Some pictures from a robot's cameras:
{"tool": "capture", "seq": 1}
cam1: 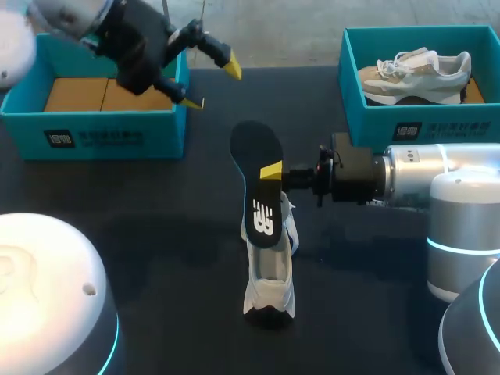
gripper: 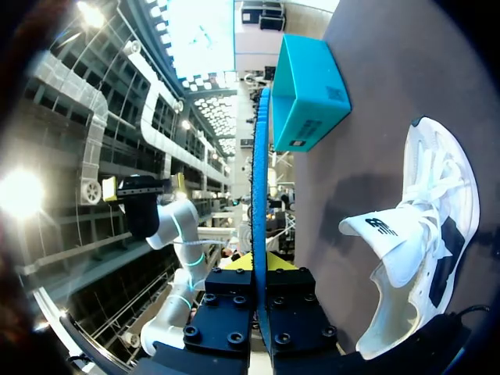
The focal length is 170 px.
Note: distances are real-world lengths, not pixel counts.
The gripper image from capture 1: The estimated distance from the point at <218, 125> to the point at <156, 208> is 8.13 meters.
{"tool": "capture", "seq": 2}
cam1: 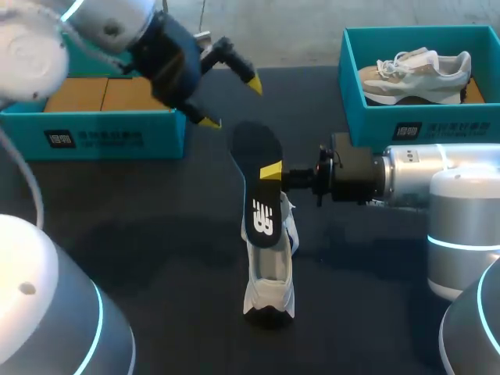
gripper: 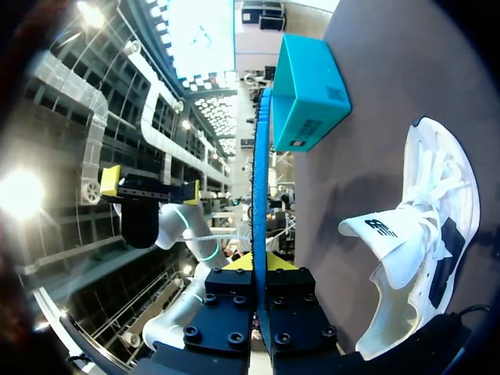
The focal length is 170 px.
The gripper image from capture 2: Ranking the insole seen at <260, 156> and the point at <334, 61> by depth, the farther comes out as the point at <334, 61>.
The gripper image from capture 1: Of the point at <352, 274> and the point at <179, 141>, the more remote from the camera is the point at <179, 141>.
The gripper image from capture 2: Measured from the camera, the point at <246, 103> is 6.63 meters away.
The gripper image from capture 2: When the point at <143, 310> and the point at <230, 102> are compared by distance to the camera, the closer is the point at <143, 310>.
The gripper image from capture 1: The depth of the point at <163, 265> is 5.44 meters.
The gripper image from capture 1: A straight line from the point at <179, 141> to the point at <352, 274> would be 7.78 meters long.
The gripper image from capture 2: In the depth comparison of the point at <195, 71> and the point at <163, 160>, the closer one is the point at <195, 71>.
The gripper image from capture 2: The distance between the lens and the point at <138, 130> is 3.92 meters.
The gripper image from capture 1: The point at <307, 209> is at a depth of 0.68 meters.
